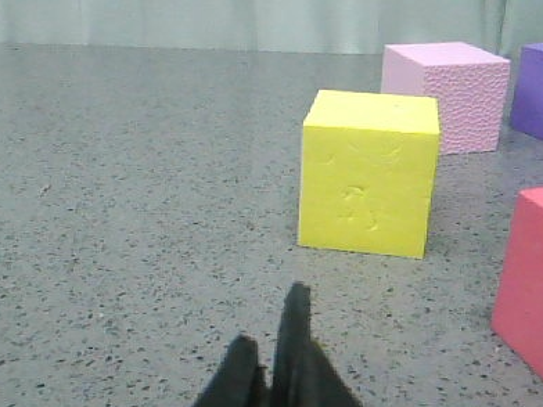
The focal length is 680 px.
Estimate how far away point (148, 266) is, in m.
0.31
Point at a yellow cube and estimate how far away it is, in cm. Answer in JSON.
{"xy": [369, 143], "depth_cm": 29.8}
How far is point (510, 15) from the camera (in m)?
0.71
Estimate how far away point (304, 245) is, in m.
0.33
